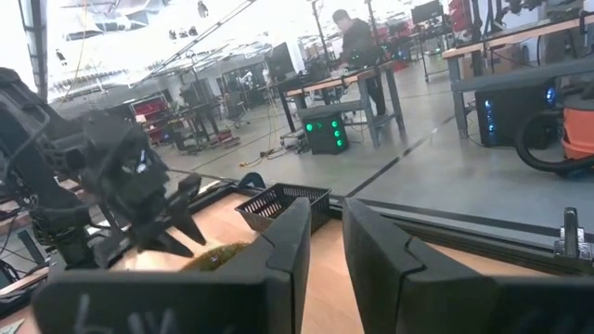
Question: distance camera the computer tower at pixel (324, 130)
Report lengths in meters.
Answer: It's 3.850 m away.

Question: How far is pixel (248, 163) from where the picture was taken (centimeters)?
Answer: I'd say 436.3 cm.

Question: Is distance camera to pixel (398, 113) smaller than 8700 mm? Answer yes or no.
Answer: yes

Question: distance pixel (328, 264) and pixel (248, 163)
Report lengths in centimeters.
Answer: 402.4 cm or so.

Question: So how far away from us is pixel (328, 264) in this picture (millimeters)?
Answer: 407 mm, roughly.

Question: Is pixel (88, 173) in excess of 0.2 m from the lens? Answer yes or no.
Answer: yes

